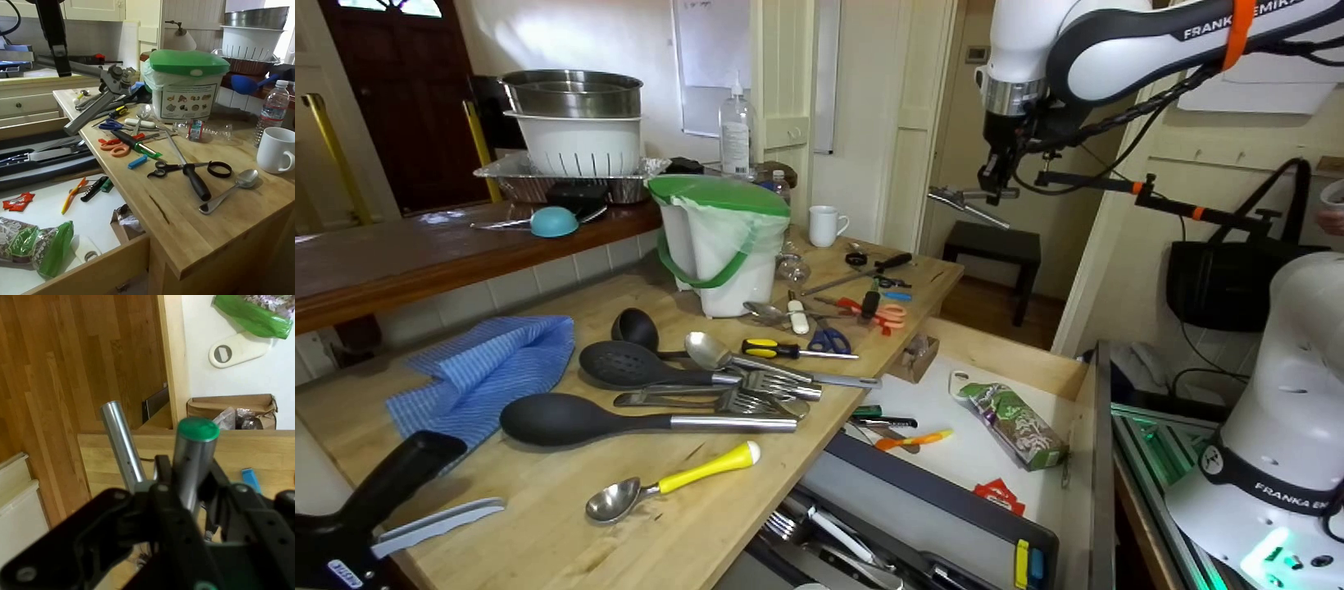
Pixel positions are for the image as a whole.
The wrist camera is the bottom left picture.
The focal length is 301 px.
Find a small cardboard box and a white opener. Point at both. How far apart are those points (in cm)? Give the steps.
Small cardboard box: pixel (231, 404), depth ≈ 56.3 cm
White opener: pixel (239, 350), depth ≈ 52.1 cm
Offset in the image plane ≈ 8.8 cm
Depth offset = 56.3 − 52.1 = 4.2 cm
Total distance = √(offset in the image plane² + depth offset²) = √(8.8² + 4.2²) = 9.8 cm
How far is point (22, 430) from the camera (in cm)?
193.0
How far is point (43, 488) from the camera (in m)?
2.061
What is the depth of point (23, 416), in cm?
187.8
